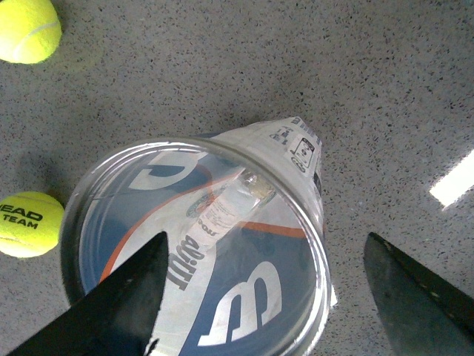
Q: What's the depth to the yellow ball at (30, 214)?
A) 13.8 cm B) 6.7 cm C) 3.3 cm D) 28.3 cm
A: D
Q: how far left-right is the yellow ball at (30, 214) relative to the hand
A) 20.8 cm left B) 20.8 cm right
A: A
